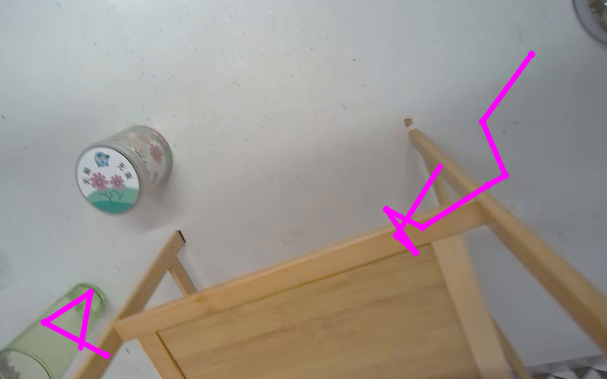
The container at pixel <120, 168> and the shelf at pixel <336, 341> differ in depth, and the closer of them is the shelf.
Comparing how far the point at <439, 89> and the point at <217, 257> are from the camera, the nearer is the point at <439, 89>.
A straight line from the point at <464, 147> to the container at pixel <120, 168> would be 38.4 cm long.
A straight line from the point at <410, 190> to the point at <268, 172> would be 17.5 cm long.
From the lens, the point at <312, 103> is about 39.6 cm away.
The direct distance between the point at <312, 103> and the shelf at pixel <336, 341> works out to 23.7 cm.
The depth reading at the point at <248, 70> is 38.7 cm.
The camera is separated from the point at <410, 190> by 42.7 cm.
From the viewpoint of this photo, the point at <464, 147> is 40.6 cm away.
